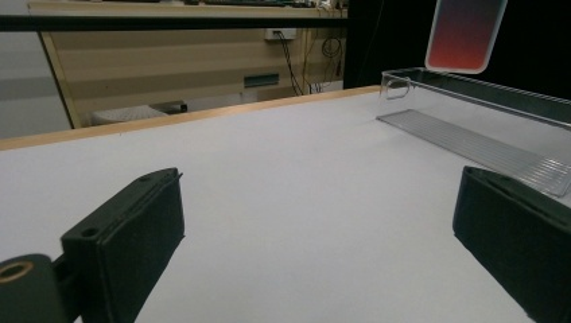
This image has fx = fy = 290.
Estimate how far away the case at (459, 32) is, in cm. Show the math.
Actual size ≈ 7.5 cm
Opposite edges: (431, 27), (494, 40)
Apparent size = sqrt((494 - 431)^2 + (40 - 27)^2) = 64 px
Depth = focal length * actual size / apparent size = 290 * 7.5 / 64 = 34.0 cm
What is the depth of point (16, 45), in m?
1.010
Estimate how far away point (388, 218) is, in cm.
25.4
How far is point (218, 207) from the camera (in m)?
0.259
